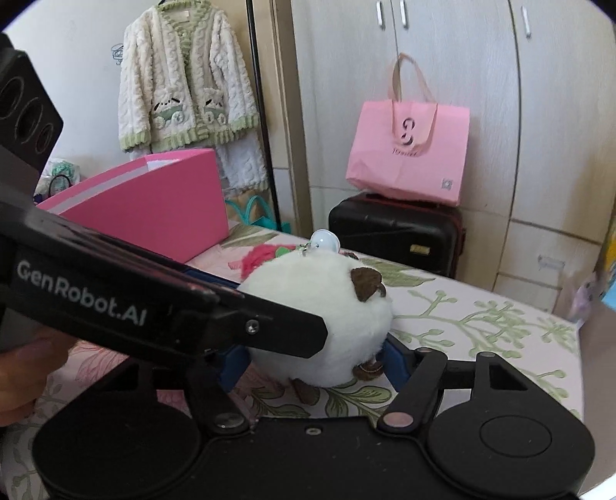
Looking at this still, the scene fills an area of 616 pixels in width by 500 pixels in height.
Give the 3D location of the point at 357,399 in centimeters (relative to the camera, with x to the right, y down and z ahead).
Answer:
(2.5, 7.0, 14.6)

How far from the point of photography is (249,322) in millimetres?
77

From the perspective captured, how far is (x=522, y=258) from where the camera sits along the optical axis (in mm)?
701

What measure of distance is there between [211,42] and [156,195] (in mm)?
1008

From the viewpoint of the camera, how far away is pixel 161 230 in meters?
0.255

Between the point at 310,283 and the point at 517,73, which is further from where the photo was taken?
the point at 517,73

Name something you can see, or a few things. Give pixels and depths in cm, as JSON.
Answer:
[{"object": "pink box", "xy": [154, 208], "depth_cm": 24.2}]

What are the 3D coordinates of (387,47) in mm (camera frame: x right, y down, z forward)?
(213, -640, 608)

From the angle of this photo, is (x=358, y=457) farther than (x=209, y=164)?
No

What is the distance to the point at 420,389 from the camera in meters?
0.068

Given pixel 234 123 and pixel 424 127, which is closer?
pixel 424 127

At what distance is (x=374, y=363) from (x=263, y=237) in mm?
232

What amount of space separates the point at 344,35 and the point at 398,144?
41.1 centimetres

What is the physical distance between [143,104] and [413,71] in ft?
2.815

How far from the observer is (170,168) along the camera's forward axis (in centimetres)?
24.3

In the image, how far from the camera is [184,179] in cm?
26.1

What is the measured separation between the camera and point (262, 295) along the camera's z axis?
11.8 cm

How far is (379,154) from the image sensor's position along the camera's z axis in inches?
27.07
